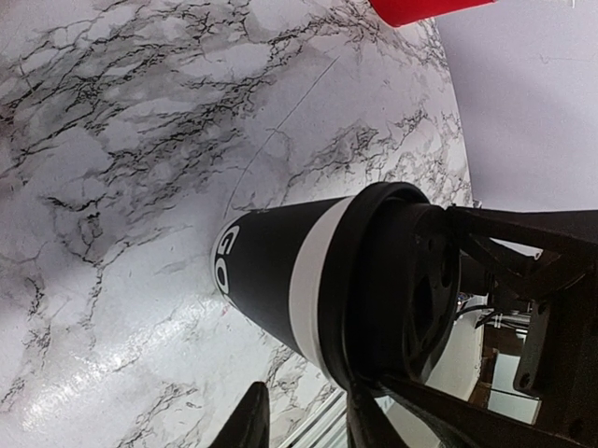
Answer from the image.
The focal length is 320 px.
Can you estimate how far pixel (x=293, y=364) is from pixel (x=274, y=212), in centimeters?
14.3 centimeters
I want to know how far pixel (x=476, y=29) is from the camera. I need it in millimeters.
430 millimeters
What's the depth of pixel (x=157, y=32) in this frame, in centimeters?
14.9 centimeters
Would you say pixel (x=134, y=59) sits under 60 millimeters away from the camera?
no
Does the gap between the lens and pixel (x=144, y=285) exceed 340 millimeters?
no
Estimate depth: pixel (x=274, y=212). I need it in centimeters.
15.9 centimeters
